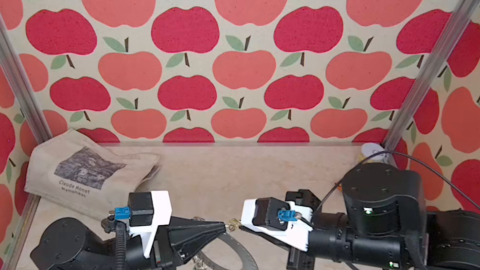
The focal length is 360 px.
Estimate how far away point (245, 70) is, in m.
1.076
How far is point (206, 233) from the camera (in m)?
0.474
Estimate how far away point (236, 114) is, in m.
1.186
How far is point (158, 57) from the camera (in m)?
1.045
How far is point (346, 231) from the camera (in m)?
0.414
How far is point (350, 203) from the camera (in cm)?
35.0
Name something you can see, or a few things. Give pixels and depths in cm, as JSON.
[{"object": "printed canvas tote bag", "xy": [63, 167], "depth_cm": 106.5}, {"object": "left aluminium corner post", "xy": [2, 43], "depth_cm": 96.9}]
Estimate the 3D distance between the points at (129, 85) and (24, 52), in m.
0.306
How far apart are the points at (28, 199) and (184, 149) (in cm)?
53.8
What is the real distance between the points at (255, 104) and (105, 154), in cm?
52.8
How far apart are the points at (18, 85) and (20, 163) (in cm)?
23.7
